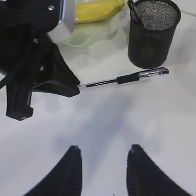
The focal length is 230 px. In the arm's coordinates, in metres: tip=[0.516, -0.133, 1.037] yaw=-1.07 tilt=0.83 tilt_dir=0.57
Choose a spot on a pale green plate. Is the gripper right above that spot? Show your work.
Pale green plate: at (95, 31)
Spot straight below the gripper: (113, 183)
Gap right in the image: about -0.030 m
Gap up in the image: about 0.318 m
Image right, in the arm's axes = (cos(yaw), sin(yaw)) = (cos(-1.07), sin(-1.07)) = (0.480, -0.877)
Image up, in the arm's axes = (-sin(yaw), cos(yaw)) = (0.877, 0.480)
Move = gap right * image right + gap up * image up = -0.030 * (0.480, -0.877) + 0.318 * (0.877, 0.480) = (0.264, 0.179) m
Target = tip + move = (0.516, -0.133) + (0.264, 0.179) = (0.780, 0.046) m
Distance to move = sqrt(0.264^2 + 0.179^2) = 0.319 m
Lined up (within 0.02 m)? 0.319 >= 0.02, so no
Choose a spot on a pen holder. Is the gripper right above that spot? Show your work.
Pen holder: at (151, 33)
Spot straight below the gripper: (113, 183)
Gap right in the image: about 0.069 m
Gap up in the image: about 0.220 m
Image right, in the arm's axes = (cos(yaw), sin(yaw)) = (cos(-1.07), sin(-1.07)) = (0.480, -0.877)
Image up, in the arm's axes = (-sin(yaw), cos(yaw)) = (0.877, 0.480)
Move = gap right * image right + gap up * image up = 0.069 * (0.480, -0.877) + 0.220 * (0.877, 0.480) = (0.226, 0.045) m
Target = tip + move = (0.516, -0.133) + (0.226, 0.045) = (0.742, -0.088) m
Distance to move = sqrt(0.226^2 + 0.045^2) = 0.230 m
Lined up (within 0.02 m)? 0.230 >= 0.02, so no
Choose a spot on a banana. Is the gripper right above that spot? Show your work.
Banana: at (95, 11)
Spot straight below the gripper: (113, 183)
Gap right in the image: about -0.027 m
Gap up in the image: about 0.341 m
Image right, in the arm's axes = (cos(yaw), sin(yaw)) = (cos(-1.07), sin(-1.07)) = (0.480, -0.877)
Image up, in the arm's axes = (-sin(yaw), cos(yaw)) = (0.877, 0.480)
Move = gap right * image right + gap up * image up = -0.027 * (0.480, -0.877) + 0.341 * (0.877, 0.480) = (0.286, 0.187) m
Target = tip + move = (0.516, -0.133) + (0.286, 0.187) = (0.802, 0.054) m
Distance to move = sqrt(0.286^2 + 0.187^2) = 0.342 m
Lined up (within 0.02 m)? 0.342 >= 0.02, so no
